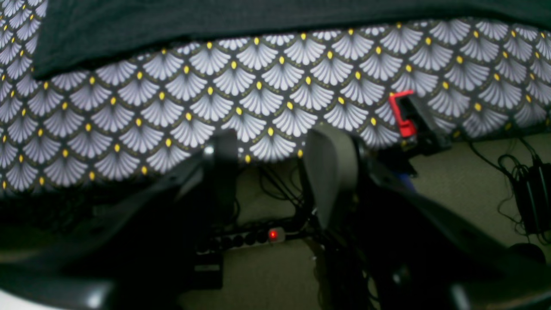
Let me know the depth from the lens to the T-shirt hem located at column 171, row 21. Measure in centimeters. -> about 19 centimeters
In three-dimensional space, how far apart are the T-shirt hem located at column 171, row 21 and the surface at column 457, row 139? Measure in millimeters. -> about 239 millimeters
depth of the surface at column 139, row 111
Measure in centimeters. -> about 18 centimeters
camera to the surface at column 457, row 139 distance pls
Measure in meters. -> about 0.17 meters
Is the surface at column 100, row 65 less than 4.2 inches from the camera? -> no
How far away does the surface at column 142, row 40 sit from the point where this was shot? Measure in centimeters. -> about 19 centimeters
